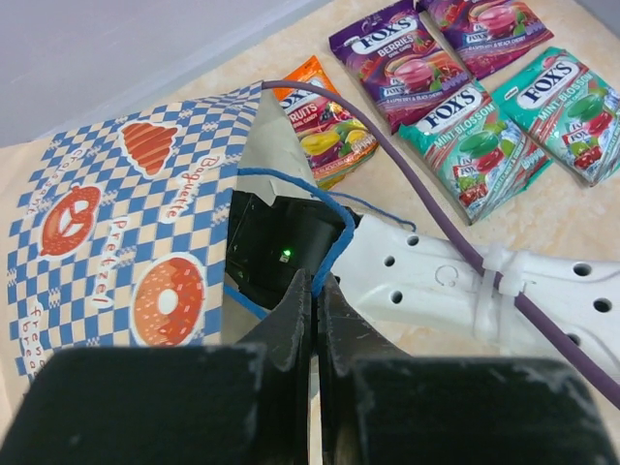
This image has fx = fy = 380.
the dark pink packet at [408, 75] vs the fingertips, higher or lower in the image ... higher
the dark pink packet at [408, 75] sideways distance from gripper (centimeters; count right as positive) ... 11.6
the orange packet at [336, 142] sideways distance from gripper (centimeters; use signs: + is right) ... 2.3
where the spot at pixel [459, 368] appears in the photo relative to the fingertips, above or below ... below
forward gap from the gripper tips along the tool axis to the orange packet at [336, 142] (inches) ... 12.0
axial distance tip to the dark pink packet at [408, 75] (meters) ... 0.389
